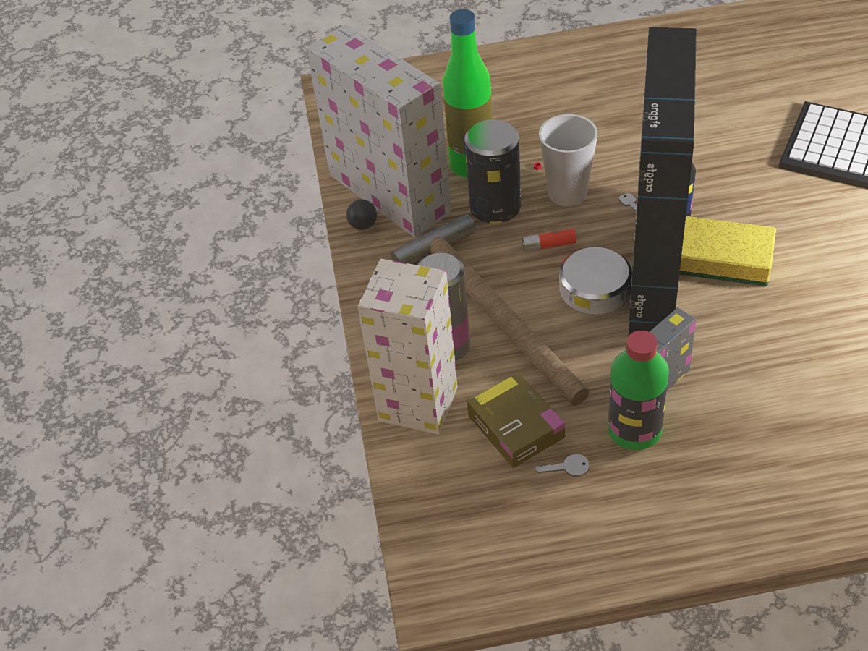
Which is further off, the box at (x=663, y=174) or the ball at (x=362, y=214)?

the ball

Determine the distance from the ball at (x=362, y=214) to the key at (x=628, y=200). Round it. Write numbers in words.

thirty-four centimetres

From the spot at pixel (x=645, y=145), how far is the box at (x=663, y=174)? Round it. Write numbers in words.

four centimetres

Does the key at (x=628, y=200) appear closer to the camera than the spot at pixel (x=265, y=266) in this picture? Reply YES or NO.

YES

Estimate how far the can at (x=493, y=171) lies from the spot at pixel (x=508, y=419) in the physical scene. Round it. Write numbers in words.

thirty-three centimetres

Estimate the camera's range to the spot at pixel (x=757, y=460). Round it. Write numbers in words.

one hundred thirty centimetres

